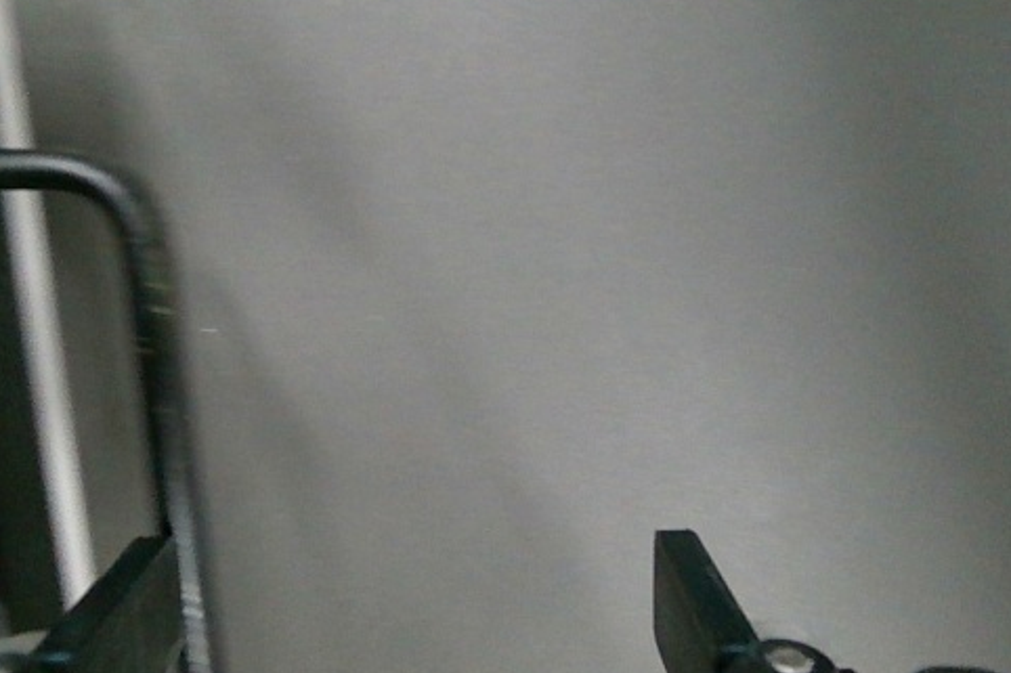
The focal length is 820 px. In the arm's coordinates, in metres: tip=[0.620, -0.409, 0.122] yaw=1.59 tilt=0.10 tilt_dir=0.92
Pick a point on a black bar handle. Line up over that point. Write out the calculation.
Black bar handle: pixel (158, 376)
Spot straight below the gripper: (415, 395)
Gap right in the picture ≈ -0.048 m
Gap up in the picture ≈ 0.046 m
Picture right, in the arm's axes = (cos(yaw), sin(yaw)) = (cos(1.59), sin(1.59)) = (-0.019, 1.000)
Picture up, in the arm's axes = (-sin(yaw), cos(yaw)) = (-1.000, -0.019)
Move = gap right × picture right + gap up × picture up = -0.048 × (-0.019, 1.000) + 0.046 × (-1.000, -0.019) = (-0.045, -0.049) m
Goal = tip + move = (0.620, -0.409) + (-0.045, -0.049) = (0.575, -0.458) m
Length of the move = √((-0.045)² + (-0.049)²) = 0.067 m
Already lined up (within 0.02 m)? 0.067 ≥ 0.02, so no
